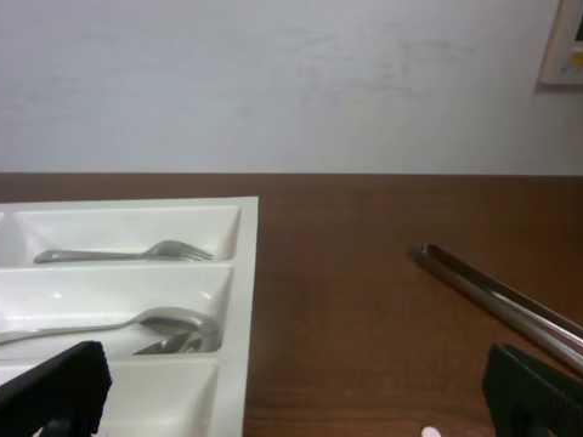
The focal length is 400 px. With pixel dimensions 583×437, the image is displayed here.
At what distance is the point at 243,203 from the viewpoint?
0.426 m

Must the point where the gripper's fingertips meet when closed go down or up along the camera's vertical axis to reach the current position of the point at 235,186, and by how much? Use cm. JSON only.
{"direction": "up", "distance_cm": 8.3}

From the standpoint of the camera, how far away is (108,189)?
582 mm

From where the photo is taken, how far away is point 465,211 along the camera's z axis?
1.715 ft

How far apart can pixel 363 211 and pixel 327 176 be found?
123 millimetres

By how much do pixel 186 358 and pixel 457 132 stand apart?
0.522m

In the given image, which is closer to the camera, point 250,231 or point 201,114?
point 250,231

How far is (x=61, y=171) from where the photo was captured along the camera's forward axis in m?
0.639

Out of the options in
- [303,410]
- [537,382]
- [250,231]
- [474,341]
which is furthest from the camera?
[250,231]

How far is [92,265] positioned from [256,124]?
33.9cm

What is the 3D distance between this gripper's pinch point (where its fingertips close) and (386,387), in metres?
0.222

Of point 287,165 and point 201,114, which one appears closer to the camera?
point 201,114

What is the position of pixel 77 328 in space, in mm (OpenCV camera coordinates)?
(-181, 93, 331)

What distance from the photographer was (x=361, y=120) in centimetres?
59.0

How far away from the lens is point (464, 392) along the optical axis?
28.2 centimetres

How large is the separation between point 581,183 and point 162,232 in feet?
2.017

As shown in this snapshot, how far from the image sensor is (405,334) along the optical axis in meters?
0.331

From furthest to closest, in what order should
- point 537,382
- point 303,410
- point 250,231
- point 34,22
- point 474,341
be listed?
point 34,22, point 250,231, point 474,341, point 303,410, point 537,382

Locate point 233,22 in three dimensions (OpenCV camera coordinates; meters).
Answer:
(-0.078, -0.264, 0.526)

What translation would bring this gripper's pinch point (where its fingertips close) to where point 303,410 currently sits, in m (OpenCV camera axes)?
(0.008, 0.097, 0.174)

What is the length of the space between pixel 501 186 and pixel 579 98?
6.45 inches

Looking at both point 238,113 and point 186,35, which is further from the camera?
point 238,113

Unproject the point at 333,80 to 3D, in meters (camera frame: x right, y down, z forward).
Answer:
(0.060, -0.197, 0.562)

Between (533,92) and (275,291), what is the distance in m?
0.481

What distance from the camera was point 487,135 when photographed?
1.957 ft

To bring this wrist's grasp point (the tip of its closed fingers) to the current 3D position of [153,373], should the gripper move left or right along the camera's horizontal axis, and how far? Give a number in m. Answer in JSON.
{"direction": "left", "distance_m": 0.085}

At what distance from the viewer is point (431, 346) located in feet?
1.048
